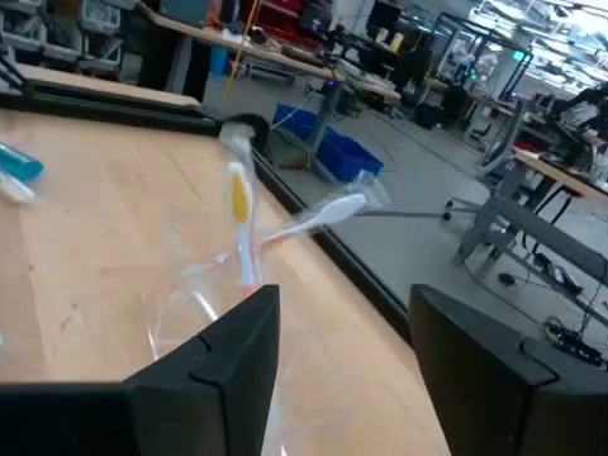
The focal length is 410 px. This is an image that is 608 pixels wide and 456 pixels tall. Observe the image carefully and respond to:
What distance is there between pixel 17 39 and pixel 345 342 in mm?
2035

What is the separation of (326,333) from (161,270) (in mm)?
159

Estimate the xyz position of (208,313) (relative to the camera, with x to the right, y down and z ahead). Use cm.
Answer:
(-8.0, 7.1, 34.1)

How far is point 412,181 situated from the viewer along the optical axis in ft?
12.627

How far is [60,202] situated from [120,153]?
0.142 metres

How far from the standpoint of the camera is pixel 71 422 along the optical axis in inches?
1.38

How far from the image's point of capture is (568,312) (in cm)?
261.0

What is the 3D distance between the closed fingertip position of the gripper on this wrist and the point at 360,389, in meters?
0.252

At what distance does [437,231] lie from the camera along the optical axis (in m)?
3.034

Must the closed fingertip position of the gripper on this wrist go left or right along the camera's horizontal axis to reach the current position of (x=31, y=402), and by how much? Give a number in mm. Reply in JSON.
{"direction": "left", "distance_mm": 34}

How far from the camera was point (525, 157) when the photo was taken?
7.650ft

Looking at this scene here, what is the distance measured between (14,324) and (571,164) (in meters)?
2.854

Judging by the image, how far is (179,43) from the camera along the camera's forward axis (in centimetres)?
232.1

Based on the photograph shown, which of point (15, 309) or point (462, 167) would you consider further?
point (462, 167)

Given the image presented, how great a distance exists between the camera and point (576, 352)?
218.6 centimetres

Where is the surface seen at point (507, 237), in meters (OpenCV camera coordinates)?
(1.392, 0.065, 2.785)

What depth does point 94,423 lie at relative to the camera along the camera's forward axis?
0.035 meters

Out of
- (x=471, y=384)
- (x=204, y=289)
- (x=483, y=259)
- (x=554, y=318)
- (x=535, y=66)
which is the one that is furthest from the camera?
(x=535, y=66)

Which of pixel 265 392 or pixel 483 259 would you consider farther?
pixel 483 259

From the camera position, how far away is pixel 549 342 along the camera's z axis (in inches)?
87.96

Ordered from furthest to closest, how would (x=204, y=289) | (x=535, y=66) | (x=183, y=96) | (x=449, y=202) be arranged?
(x=535, y=66) > (x=449, y=202) > (x=183, y=96) > (x=204, y=289)

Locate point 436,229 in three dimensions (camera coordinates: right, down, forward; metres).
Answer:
(0.988, 0.014, 3.048)

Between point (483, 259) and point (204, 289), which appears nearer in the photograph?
point (204, 289)

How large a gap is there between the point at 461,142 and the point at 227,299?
18.147 ft

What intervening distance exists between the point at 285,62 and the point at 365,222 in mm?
1100

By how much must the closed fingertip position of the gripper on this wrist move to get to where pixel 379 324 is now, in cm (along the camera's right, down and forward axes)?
(6.5, 7.9, 30.3)

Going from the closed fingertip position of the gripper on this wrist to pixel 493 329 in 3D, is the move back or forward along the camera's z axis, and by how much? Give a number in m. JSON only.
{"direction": "back", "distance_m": 0.033}
